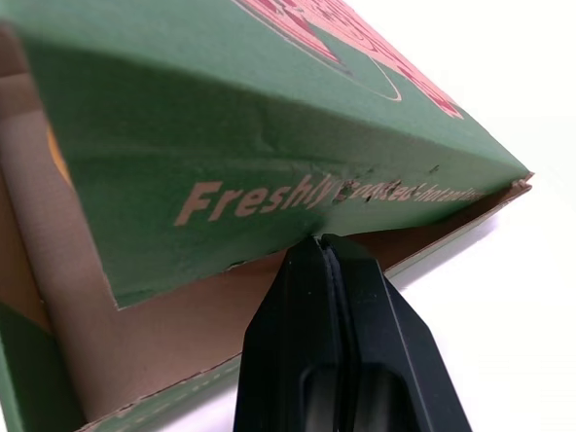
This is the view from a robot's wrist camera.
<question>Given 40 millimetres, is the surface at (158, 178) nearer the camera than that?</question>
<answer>No.</answer>
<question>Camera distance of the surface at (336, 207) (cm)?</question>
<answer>8.6 centimetres.</answer>
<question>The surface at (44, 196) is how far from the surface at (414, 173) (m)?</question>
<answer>0.174 metres.</answer>
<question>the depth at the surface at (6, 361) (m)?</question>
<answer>0.100 metres.</answer>
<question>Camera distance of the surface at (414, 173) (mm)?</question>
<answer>95 millimetres.</answer>
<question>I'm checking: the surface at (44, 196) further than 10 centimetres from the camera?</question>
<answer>Yes.</answer>
